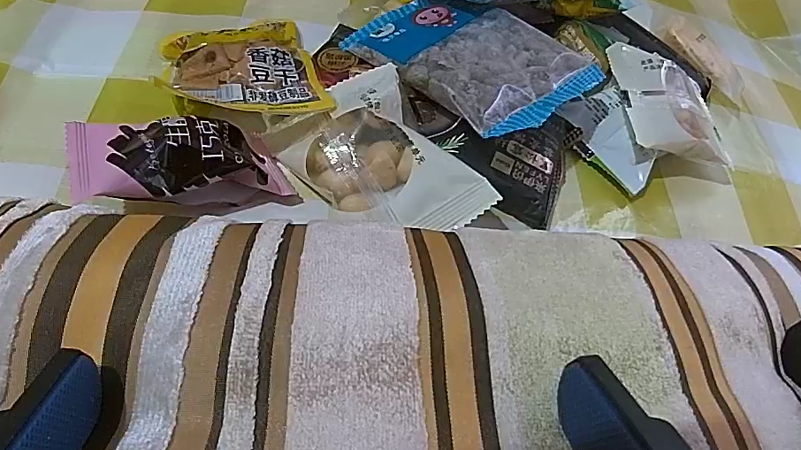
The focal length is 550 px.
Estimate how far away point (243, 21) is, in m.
0.275
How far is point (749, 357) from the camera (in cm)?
11.2
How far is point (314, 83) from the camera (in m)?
0.232
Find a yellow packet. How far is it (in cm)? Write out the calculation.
Position in the image: (257, 66)
Edge pixels: (172, 67), (314, 67)
Apparent span = 314 - 172 = 142 px
Real span ≈ 6.4 cm
Distance from the camera = focal length · real span / apparent span = 550 · 6.4 / 142 = 24.8 cm
